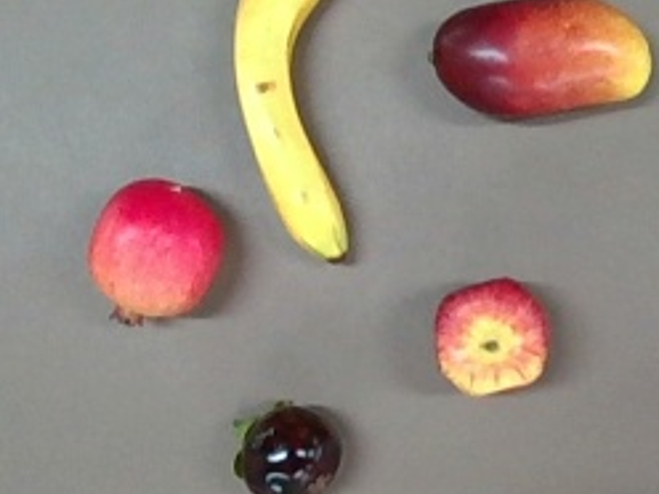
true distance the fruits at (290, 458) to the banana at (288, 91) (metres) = 0.213
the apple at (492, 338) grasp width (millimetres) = 64
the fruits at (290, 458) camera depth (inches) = 24.0
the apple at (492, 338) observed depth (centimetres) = 57.5
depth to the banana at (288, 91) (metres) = 0.592
